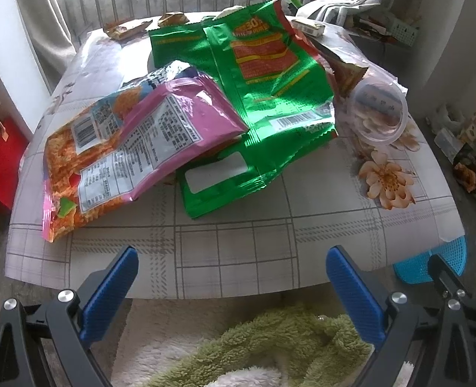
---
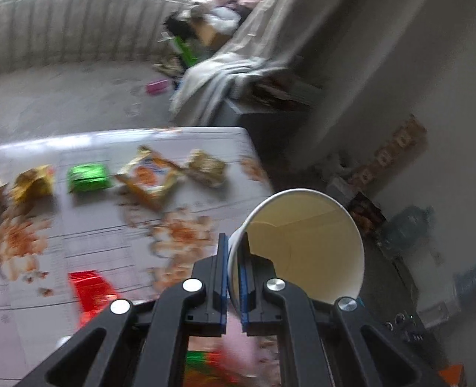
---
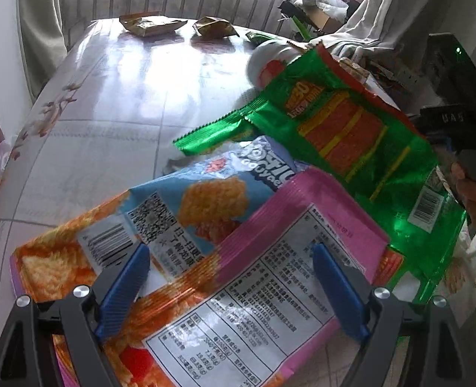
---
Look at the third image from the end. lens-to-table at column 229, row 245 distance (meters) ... 0.184
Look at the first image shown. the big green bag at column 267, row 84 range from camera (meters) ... 0.217
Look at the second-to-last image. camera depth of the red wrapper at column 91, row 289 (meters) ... 0.232
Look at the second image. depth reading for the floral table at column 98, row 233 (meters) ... 0.289
